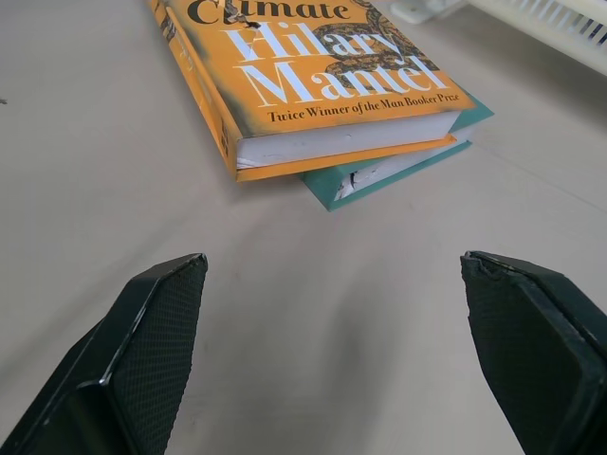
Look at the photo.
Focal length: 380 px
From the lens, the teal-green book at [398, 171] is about 10.9 inches away.
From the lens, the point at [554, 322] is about 2.5 inches away.
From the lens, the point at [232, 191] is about 9.1 inches away.
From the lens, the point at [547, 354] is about 2.5 inches away.
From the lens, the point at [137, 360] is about 2.5 inches away.
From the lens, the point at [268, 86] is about 8.1 inches away.
